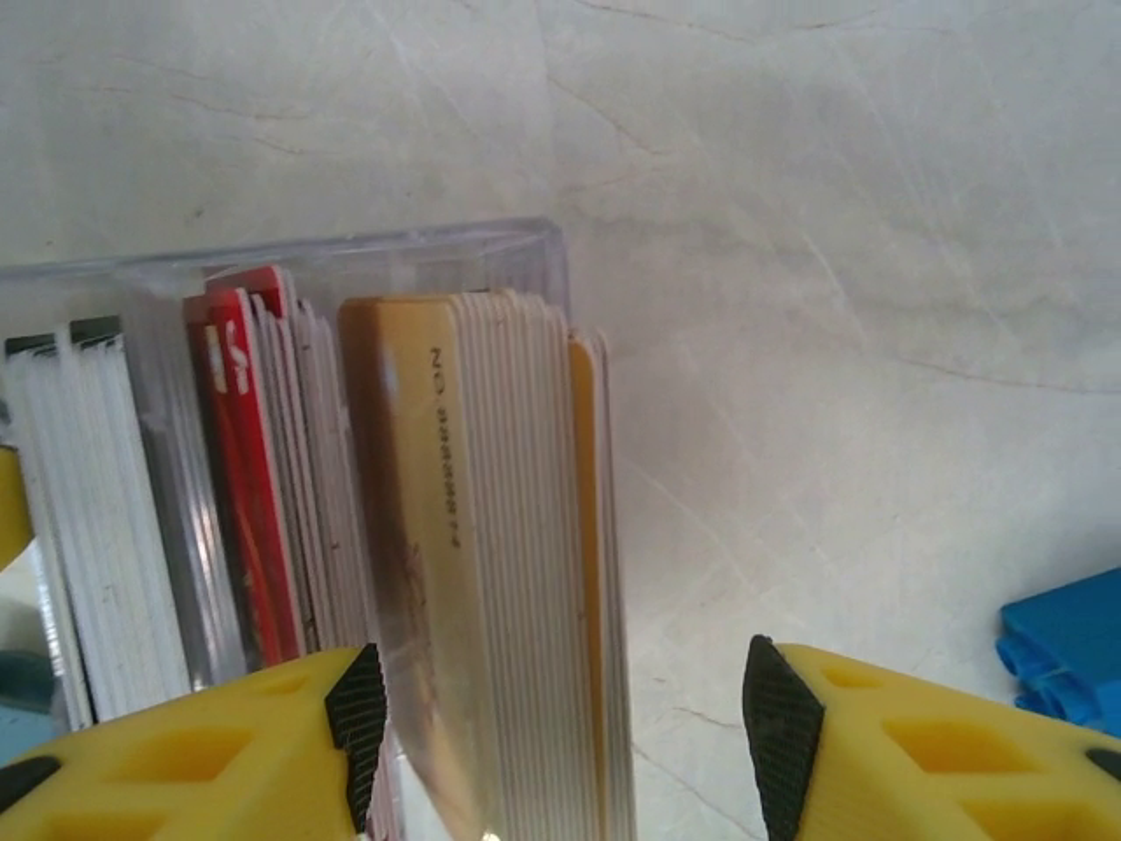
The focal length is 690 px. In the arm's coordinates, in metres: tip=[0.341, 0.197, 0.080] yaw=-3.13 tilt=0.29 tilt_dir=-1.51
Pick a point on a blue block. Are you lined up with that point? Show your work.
Blue block: at (1060, 643)
Where the gripper would land: (565, 524)
Error right in the picture ≈ 0.105 m
Error up in the picture ≈ -0.022 m
Picture right, in the arm's axes = (cos(yaw), sin(yaw)) = (cos(-3.13), sin(-3.13)) = (-1.000, -0.012)
Picture up, in the arm's axes = (-sin(yaw), cos(yaw)) = (0.012, -1.000)
Move = error right · picture right + error up · picture up = 0.105 · (-1.000, -0.012) + (-0.022) · (0.012, -1.000) = (-0.105, 0.021) m
New position = tip + move = (0.341, 0.197) + (-0.105, 0.021) = (0.236, 0.218) m
Distance to move = √((-0.105)² + 0.021²) = 0.107 m
Lined up (within 0.02 m)? 0.107 ≥ 0.02, so no
